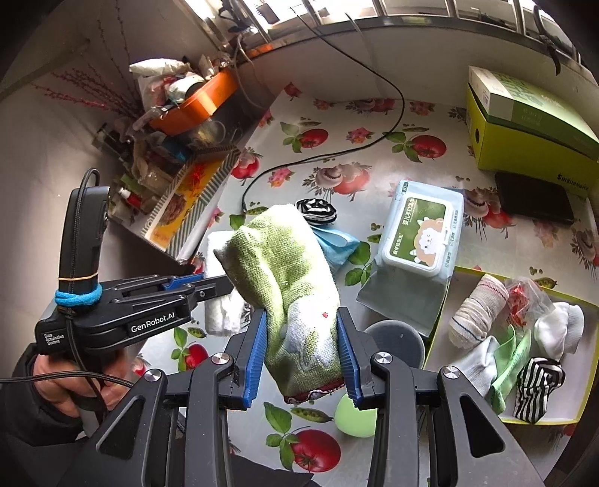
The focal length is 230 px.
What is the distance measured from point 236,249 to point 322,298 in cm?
5.6

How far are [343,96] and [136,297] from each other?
23.01 inches

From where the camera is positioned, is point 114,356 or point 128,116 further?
point 128,116

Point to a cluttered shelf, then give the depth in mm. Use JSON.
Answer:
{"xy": [180, 124], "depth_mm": 502}

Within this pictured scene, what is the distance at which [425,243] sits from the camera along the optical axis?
21.1 cm

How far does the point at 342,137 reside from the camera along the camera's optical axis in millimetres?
433

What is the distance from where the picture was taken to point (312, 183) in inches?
16.00

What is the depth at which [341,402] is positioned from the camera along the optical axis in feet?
0.608

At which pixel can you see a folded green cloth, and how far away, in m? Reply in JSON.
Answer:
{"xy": [285, 277], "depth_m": 0.126}

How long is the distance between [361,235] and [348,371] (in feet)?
0.862

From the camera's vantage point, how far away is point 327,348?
102 mm

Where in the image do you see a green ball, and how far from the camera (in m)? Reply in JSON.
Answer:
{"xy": [356, 416], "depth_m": 0.173}

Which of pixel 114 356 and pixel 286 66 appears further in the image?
pixel 286 66

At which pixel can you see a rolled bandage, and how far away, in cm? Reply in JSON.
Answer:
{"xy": [477, 311], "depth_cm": 17.7}

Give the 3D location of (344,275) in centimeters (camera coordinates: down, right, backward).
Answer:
(2.8, 6.1, -30.8)

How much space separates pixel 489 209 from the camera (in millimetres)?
248

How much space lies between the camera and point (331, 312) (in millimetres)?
113

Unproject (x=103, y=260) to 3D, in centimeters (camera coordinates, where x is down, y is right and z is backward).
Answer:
(2.8, -96.5, -83.2)

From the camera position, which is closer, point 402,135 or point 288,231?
point 288,231

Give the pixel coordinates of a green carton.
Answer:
(524, 127)

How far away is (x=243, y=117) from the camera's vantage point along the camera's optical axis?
606 mm

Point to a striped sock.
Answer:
(537,386)

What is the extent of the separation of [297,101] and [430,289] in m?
0.533
